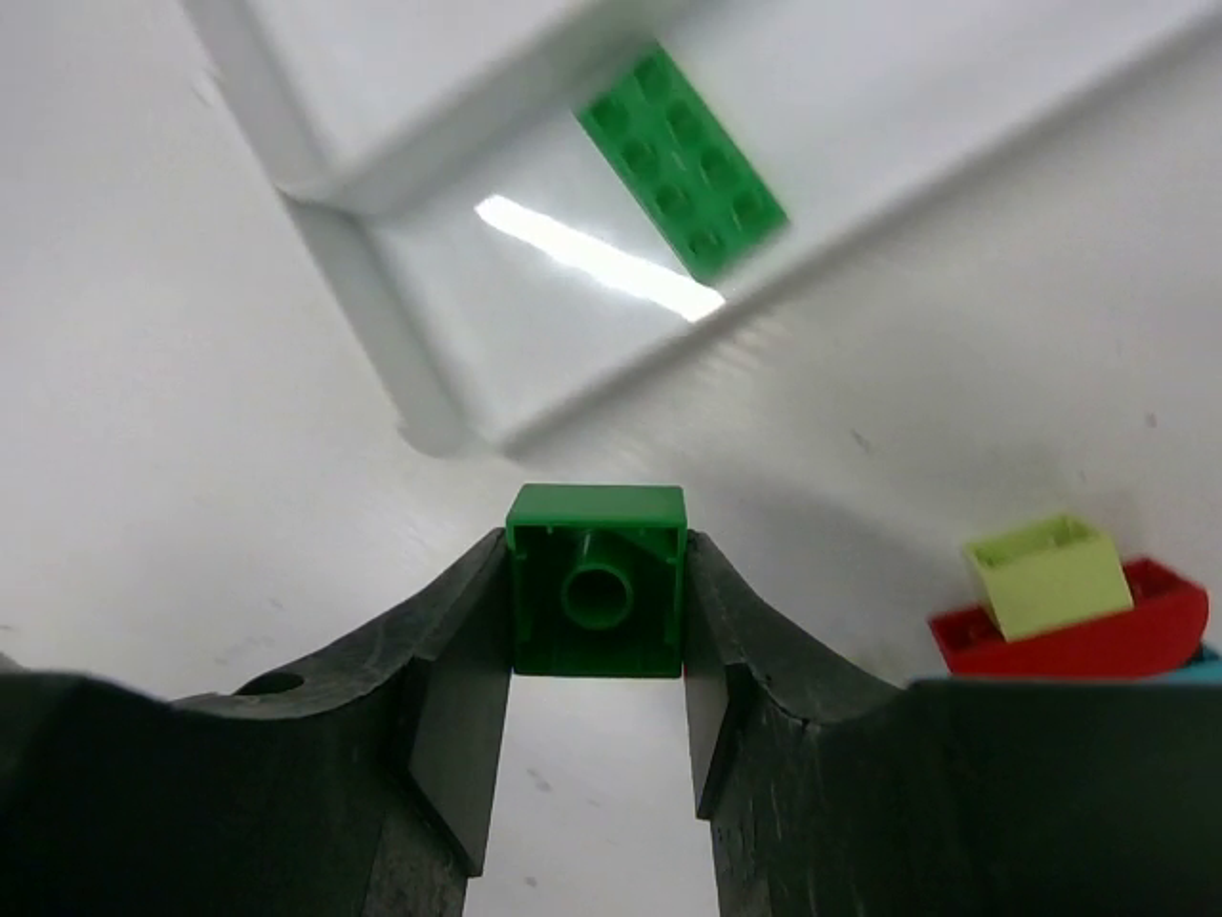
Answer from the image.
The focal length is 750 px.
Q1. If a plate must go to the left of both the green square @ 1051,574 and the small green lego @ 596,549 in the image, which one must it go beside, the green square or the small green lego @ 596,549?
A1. the small green lego

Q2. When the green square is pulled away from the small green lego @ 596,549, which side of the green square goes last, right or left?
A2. left

